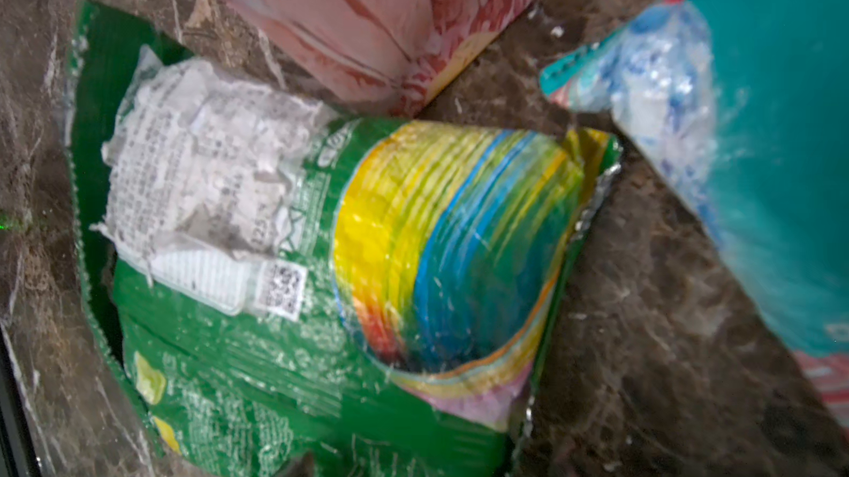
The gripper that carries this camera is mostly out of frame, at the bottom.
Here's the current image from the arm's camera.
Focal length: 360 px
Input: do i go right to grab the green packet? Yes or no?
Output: no
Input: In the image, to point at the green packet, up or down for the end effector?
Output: up
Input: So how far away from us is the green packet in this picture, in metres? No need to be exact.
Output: 0.08
